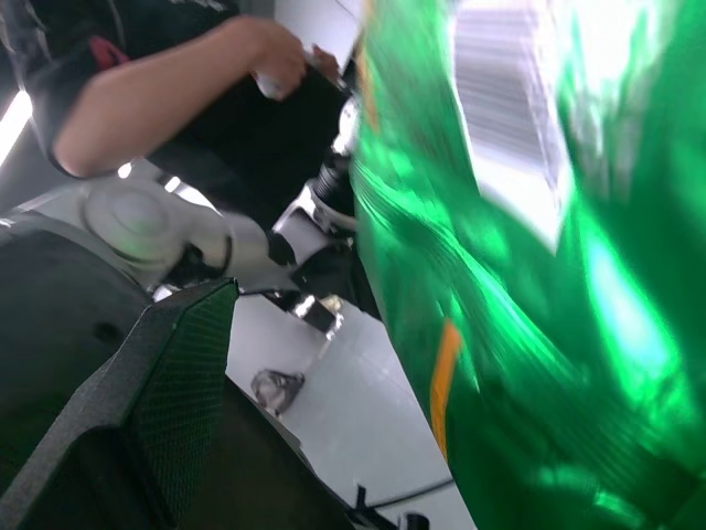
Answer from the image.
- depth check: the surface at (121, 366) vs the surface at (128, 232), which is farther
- the surface at (128, 232)
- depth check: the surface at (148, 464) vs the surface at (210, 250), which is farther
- the surface at (210, 250)
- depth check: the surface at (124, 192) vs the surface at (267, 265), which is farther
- the surface at (267, 265)
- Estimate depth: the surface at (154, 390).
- approximately 63 mm
